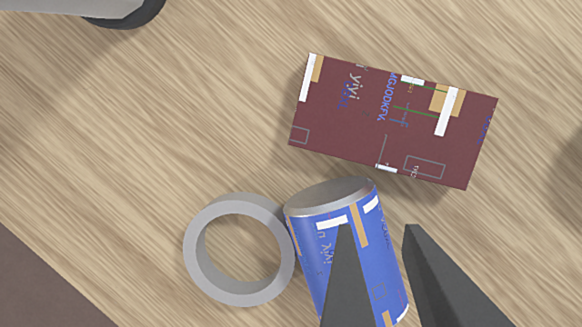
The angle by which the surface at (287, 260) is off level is 0 degrees.
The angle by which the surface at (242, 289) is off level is 90 degrees.
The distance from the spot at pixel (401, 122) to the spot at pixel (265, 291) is 18.5cm.
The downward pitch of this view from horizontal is 74 degrees.
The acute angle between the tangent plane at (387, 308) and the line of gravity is 53 degrees.
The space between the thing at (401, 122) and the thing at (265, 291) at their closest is 5.9cm.
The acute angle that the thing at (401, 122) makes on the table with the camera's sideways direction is 13 degrees.
